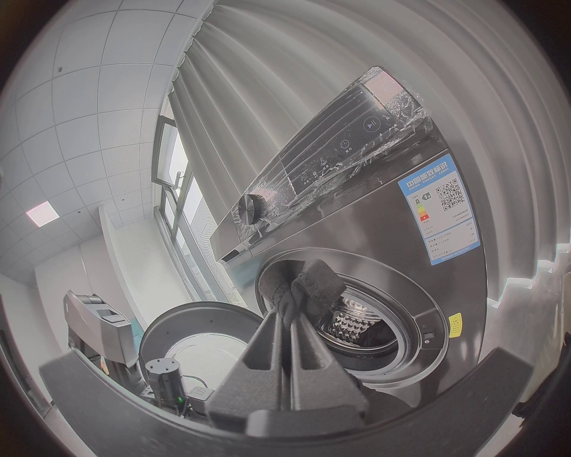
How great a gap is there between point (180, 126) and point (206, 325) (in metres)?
1.701

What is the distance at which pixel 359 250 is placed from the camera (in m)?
0.195

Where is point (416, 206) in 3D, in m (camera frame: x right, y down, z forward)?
(0.142, -0.025, 0.136)

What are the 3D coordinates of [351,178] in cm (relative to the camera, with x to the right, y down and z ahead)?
(7.8, -5.9, 17.0)

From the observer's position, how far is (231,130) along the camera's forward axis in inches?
32.37

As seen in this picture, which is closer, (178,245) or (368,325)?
(368,325)

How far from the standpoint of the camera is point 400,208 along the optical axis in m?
0.148

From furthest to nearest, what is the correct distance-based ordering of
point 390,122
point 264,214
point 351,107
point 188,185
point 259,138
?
1. point 188,185
2. point 259,138
3. point 264,214
4. point 351,107
5. point 390,122

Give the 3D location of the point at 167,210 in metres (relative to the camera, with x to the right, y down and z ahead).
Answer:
(-2.731, -0.412, 3.030)

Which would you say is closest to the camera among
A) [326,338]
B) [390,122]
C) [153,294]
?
[390,122]

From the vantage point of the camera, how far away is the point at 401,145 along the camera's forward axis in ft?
0.407

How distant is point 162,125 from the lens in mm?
1453

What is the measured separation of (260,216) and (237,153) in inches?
29.65

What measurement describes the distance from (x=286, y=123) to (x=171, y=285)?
3857 millimetres

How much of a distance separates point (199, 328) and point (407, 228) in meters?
0.489

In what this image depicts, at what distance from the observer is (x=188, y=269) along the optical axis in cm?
309.1

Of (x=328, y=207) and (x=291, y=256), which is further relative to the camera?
(x=291, y=256)

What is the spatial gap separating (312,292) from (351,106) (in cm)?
19.6

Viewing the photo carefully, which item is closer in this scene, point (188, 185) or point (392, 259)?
point (392, 259)

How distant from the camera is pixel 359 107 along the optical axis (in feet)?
0.443

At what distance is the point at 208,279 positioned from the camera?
244.7 cm

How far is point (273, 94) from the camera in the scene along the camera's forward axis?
26.22 inches

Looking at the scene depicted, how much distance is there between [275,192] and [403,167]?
180mm
